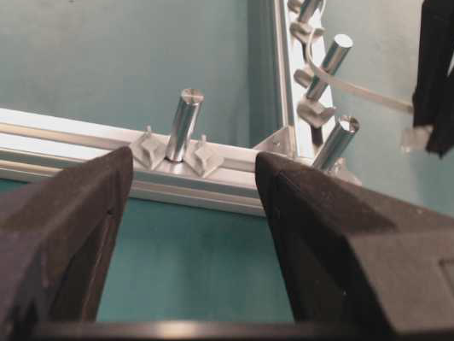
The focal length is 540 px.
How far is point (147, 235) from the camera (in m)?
0.320
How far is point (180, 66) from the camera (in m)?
0.414
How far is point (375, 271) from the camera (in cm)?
7.2
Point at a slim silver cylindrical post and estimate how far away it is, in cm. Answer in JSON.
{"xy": [192, 98], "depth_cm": 28.4}
